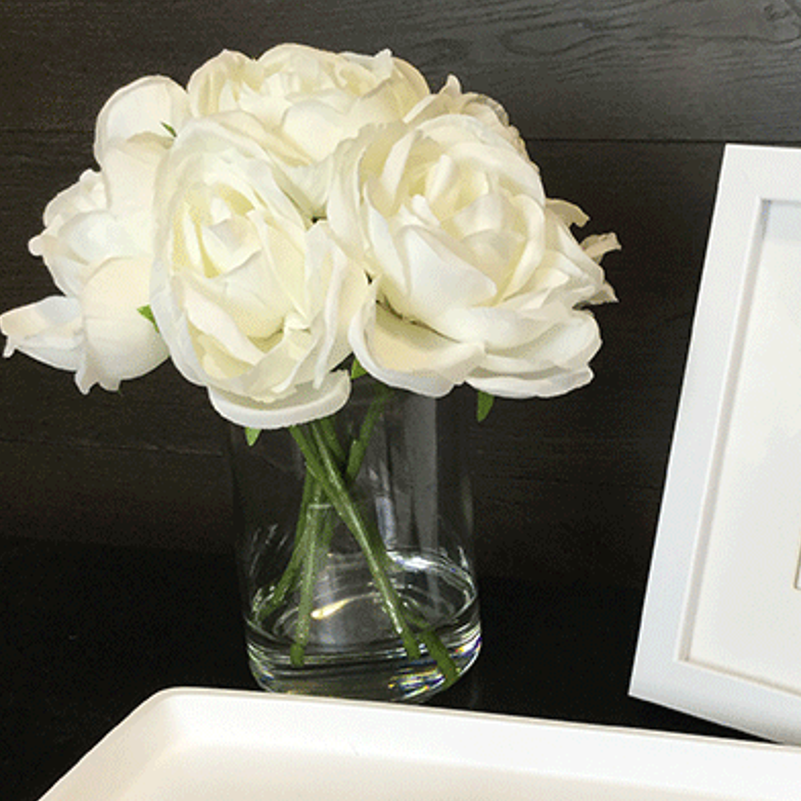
### is the camera less than 10 in away from the rose bouquet
no

### is the camera less than 60 in away from the clear glass vase
yes

### is the camera less than 40 in away from point (295,468)
yes

